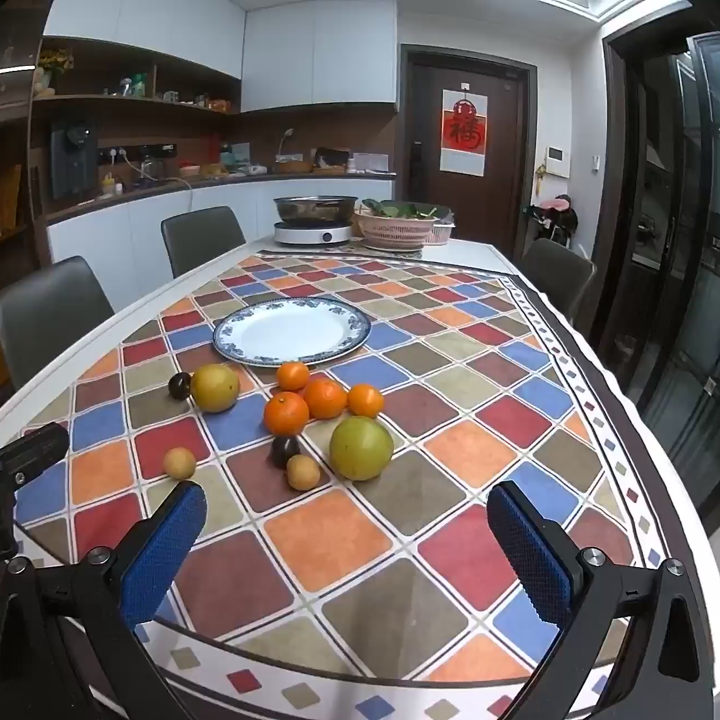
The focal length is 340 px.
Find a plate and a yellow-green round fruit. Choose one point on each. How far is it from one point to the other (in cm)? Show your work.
Plate: pixel (312, 331), depth ~ 47.0 cm
Yellow-green round fruit: pixel (361, 446), depth ~ 23.9 cm
Offset in the image plane ~ 12.9 cm
Depth offset = 47.0 - 23.9 = 23.1 cm
Distance = sqrt(offset in the image plane**2 + depth offset**2) = sqrt(12.9**2 + 23.1**2) = 26.5 cm
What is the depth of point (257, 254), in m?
0.892
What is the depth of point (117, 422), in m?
0.301
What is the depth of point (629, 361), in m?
1.321
